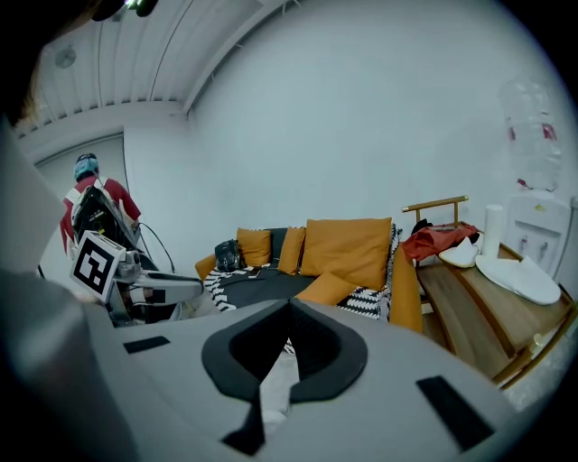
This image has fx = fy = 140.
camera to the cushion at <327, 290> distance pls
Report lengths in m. 0.575 metres
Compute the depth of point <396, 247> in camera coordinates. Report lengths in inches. 25.2 inches
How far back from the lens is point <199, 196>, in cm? 177.2 centimetres
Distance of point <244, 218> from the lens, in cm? 144.1 centimetres
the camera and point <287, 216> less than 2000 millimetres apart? yes
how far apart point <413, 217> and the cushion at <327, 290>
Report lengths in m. 0.633 metres
